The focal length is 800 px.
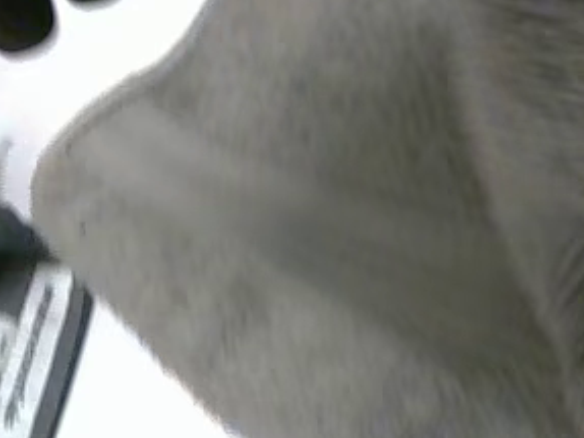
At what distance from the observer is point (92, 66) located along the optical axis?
0.406 m

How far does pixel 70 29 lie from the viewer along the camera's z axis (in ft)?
1.504

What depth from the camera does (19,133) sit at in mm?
448

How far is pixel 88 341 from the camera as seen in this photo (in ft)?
0.986
